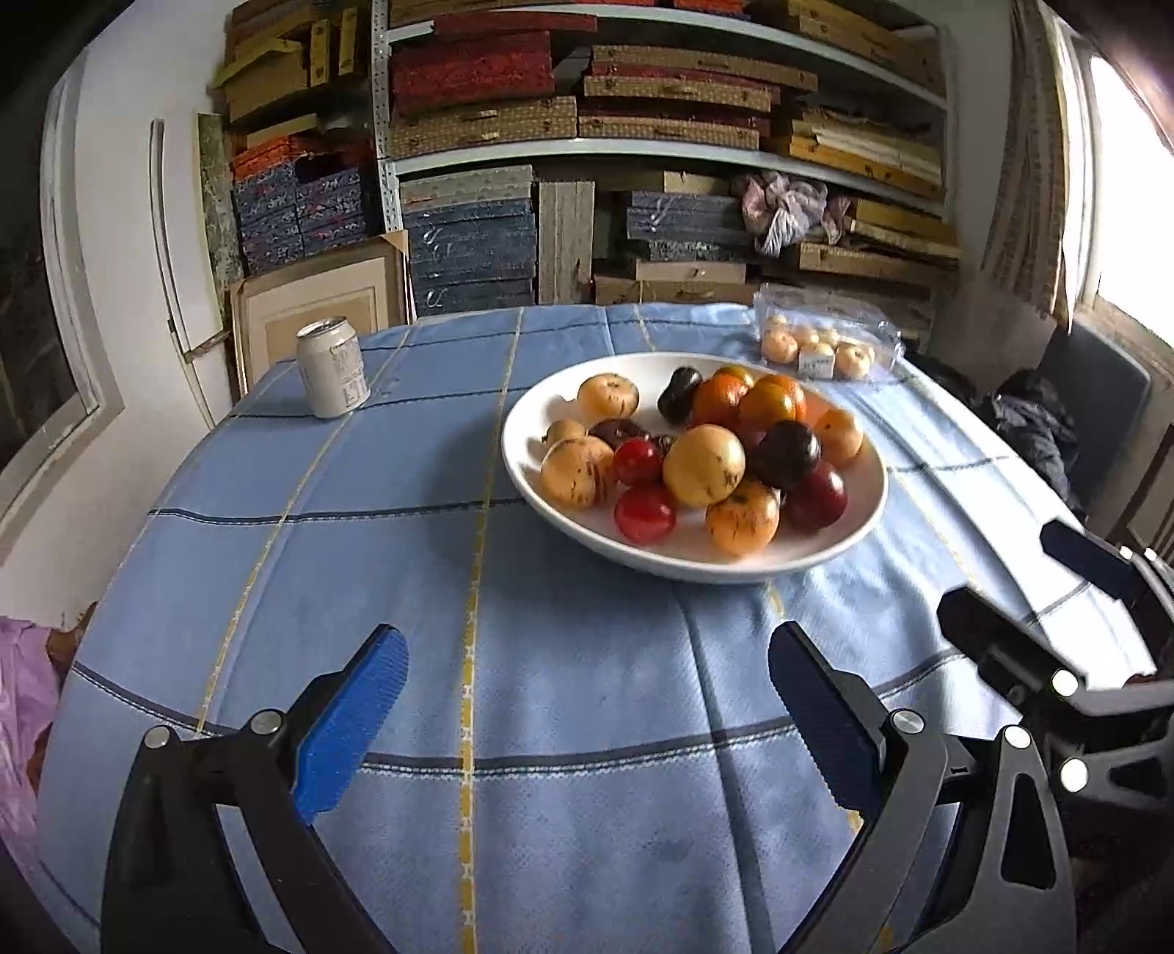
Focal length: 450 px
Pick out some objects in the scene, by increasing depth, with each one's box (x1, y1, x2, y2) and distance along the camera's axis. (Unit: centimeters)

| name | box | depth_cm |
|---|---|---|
| yellow round fruit | [663, 424, 746, 508] | 21.7 |
| yellow round fruit | [705, 478, 780, 557] | 22.2 |
| white plate | [501, 352, 888, 584] | 23.6 |
| yellow round fruit | [540, 436, 616, 509] | 24.8 |
| white can | [296, 317, 370, 418] | 35.0 |
| clear plastic fruit container | [754, 284, 904, 381] | 46.1 |
| blue patterned box | [297, 167, 362, 199] | 98.3 |
| blue patterned box | [239, 205, 300, 252] | 102.2 |
| blue patterned box | [296, 183, 365, 233] | 102.6 |
| blue patterned box | [245, 235, 307, 275] | 107.5 |
| wooden picture frame | [231, 231, 415, 397] | 107.5 |
| blue patterned box | [303, 215, 368, 255] | 108.4 |

